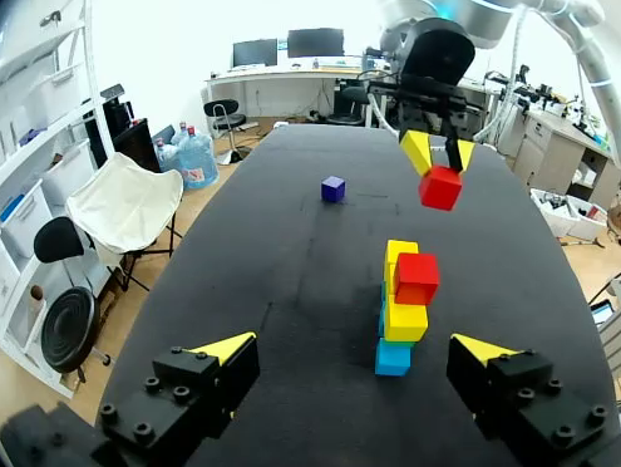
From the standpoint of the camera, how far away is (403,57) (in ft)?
0.73

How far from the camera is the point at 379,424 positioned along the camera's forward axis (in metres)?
0.20

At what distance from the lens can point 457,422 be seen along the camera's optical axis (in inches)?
7.15

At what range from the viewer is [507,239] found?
36.5cm

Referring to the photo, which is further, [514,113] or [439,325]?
[514,113]

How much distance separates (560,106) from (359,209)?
8.724 ft

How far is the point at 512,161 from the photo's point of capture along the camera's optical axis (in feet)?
6.28

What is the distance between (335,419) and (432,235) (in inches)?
11.97

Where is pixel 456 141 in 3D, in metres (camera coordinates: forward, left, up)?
(0.219, -0.139, 0.093)

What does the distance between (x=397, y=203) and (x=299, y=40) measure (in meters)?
2.90

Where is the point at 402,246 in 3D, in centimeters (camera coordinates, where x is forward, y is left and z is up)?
(24.8, -8.9, -1.3)

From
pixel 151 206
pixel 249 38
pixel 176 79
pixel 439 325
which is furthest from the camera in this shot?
pixel 249 38

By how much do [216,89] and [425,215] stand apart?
3254mm

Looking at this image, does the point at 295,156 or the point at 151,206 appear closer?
the point at 295,156

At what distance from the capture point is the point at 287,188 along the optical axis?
0.50m

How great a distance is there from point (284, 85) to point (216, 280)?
130.39 inches

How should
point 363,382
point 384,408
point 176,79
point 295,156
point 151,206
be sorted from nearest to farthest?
point 384,408 < point 363,382 < point 295,156 < point 151,206 < point 176,79

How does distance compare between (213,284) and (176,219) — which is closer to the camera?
(213,284)

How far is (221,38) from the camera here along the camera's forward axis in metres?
2.41

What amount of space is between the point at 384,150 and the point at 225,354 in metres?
0.63

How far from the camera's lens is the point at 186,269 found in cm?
36.3

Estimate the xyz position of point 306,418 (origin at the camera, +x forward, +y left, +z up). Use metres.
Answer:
(0.209, 0.011, -0.176)

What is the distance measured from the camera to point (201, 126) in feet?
8.57
